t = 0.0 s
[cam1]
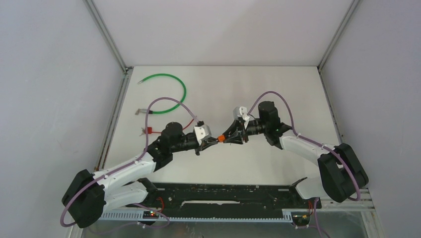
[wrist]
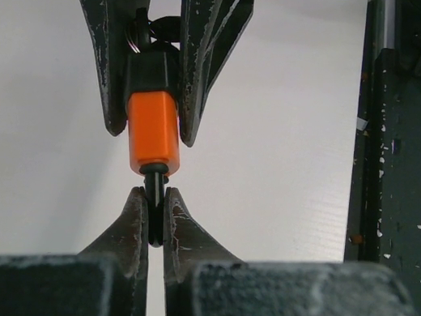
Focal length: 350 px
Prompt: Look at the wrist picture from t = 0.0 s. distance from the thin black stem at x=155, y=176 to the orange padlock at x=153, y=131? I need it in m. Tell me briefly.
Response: Around 0.017 m.

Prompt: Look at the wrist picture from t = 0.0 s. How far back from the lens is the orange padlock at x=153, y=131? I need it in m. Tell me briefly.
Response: 0.125 m from the camera.

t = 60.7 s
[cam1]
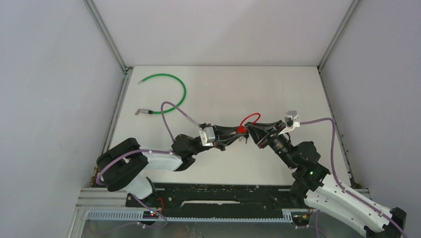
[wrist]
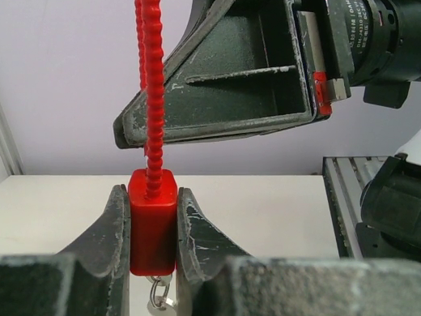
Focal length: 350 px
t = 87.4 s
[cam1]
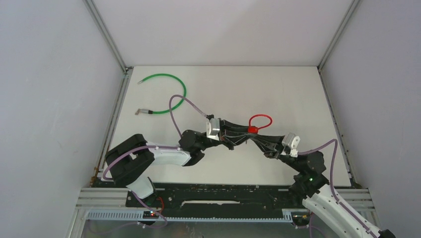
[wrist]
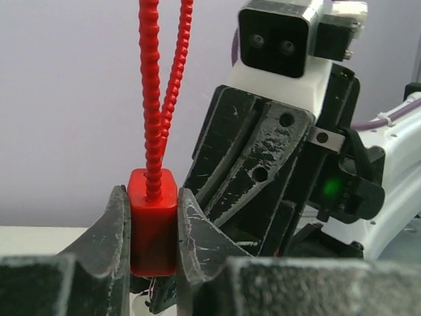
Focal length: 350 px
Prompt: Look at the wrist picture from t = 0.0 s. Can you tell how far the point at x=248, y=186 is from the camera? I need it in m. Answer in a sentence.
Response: It's roughly 0.311 m from the lens.

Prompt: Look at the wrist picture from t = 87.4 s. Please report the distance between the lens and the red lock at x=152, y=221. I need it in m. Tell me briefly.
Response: Estimated at 0.115 m.

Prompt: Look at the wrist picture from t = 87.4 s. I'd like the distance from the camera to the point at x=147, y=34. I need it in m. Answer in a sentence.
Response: Its depth is about 0.088 m.

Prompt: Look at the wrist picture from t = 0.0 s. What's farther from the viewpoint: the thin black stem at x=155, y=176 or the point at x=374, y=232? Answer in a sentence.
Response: The point at x=374, y=232 lies farther out.

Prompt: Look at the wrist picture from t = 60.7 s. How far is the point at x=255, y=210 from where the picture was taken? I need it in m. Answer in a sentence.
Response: I'd estimate 0.597 m.

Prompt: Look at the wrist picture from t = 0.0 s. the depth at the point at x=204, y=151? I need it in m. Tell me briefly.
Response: 0.323 m from the camera.

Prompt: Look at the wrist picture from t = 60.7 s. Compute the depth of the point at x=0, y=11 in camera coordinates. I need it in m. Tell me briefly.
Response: Around 0.651 m.

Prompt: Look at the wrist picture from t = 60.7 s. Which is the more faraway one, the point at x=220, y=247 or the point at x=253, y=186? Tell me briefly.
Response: Farther: the point at x=253, y=186

